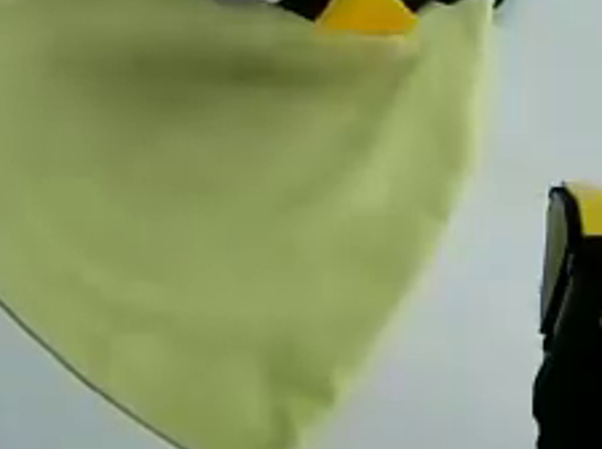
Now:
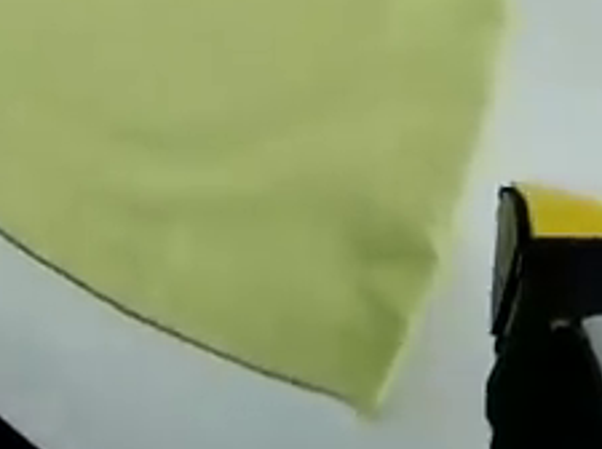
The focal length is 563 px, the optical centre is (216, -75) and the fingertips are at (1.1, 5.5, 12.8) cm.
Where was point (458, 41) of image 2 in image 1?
[400, 225]
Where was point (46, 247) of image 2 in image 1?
[26, 314]
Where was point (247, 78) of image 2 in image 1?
[217, 217]
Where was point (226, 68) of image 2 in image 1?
[201, 204]
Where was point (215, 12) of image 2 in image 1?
[203, 150]
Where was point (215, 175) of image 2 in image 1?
[174, 291]
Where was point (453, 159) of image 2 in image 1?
[370, 321]
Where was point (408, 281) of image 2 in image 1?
[307, 407]
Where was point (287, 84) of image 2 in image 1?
[249, 229]
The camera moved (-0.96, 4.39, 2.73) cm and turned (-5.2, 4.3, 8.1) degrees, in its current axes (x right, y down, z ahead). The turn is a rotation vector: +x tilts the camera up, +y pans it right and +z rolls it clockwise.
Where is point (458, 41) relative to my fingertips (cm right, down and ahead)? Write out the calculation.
Match in image 1: (400, 225)
Lens distortion: too large to triangulate
Depth by eye ≈ 16.3 cm
Right of the camera ≈ 7.6 cm
Down from the camera ≈ 3.7 cm
From the fingertips = (right, down, depth) - fingertips = (7.6, 3.7, 16.3) - (1.1, 5.5, 12.8) = (6.5, -1.8, 3.5) cm
Would the fingertips close on that exact spot? no
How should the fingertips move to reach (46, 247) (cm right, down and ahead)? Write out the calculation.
Match in image 1: (26, 314)
Lens distortion: too large to triangulate
Depth by eye ≈ 14.0 cm
Right of the camera ≈ -5.0 cm
Down from the camera ≈ 9.4 cm
From the fingertips = (right, down, depth) - fingertips = (-5.0, 9.4, 14.0) - (1.1, 5.5, 12.8) = (-6.1, 3.9, 1.2) cm
Would the fingertips close on that exact spot? no
